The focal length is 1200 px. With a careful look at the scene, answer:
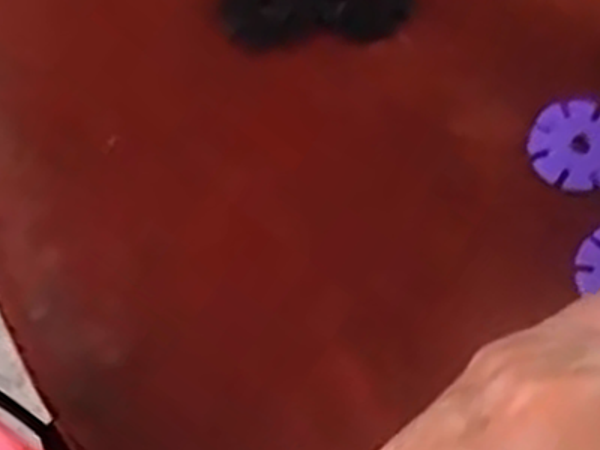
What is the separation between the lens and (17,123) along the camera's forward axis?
379 millimetres

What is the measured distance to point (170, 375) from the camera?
342 mm

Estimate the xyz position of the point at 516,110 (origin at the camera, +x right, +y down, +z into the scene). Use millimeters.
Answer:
(69, -37, 386)

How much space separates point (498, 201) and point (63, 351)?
139 millimetres

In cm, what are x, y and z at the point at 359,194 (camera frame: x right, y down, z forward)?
(1.8, -0.9, 36.9)

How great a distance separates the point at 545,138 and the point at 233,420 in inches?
5.30

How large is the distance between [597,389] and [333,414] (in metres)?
0.111

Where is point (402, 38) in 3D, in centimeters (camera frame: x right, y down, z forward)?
(3.4, -6.1, 39.6)

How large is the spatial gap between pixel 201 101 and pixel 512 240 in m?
0.107

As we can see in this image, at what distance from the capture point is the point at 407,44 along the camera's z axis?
0.395 meters

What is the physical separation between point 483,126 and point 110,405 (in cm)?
14.6

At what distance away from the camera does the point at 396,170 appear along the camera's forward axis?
374 millimetres

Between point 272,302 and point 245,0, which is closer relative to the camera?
point 272,302

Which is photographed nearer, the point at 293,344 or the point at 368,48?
the point at 293,344

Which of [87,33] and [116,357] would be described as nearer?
[116,357]

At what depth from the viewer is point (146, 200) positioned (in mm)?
367

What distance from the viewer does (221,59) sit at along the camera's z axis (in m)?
0.389

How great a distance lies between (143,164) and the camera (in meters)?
0.373

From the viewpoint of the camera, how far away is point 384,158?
1.232 ft

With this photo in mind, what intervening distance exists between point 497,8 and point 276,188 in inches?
3.94

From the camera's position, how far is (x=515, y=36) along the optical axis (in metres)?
0.397
